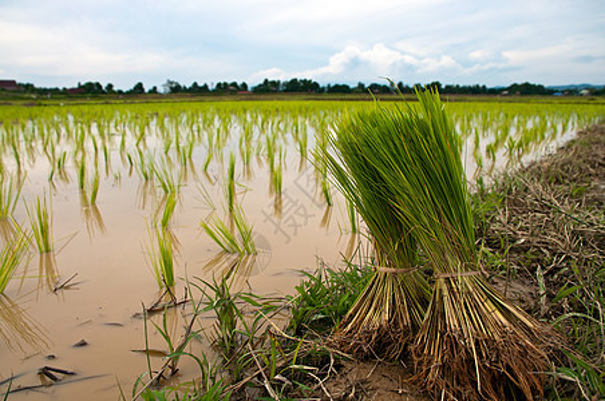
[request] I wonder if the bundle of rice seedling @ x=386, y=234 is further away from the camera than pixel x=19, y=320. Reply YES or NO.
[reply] NO.
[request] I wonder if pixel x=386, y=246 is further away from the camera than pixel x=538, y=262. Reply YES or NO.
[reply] NO.
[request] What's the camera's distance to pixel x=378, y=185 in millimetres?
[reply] 886 millimetres.
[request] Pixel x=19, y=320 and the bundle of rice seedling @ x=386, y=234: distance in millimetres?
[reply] 842 millimetres.
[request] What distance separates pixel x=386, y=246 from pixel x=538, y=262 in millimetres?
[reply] 583 millimetres.
